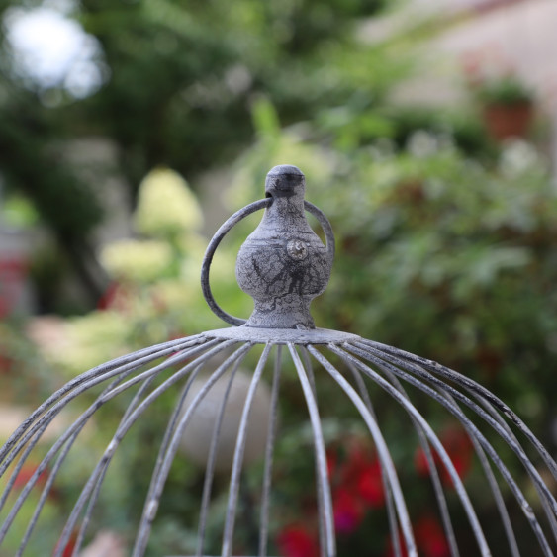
Prompt: Let me know the depth of the blurred terracotta pot. Give it in feet.
Response: 14.5

Prompt: whats closer to the camera the potted plant @ 501,97 or point 351,252
Response: point 351,252

Prompt: how far away is point 542,270 from the camera in this shot
Give it in feet.
Response: 5.5

Prompt: Who's farther from the camera here, point 420,39 or point 12,87?
Response: point 420,39

Prompt: What is the Euclidean distance between the blurred terracotta pot @ 508,120 and the potted plant @ 501,97? Give it in feet.
Response: 0.4

Prompt: How much is the distance from point 12,87 to point 351,252? Give it in feet.
Response: 9.8

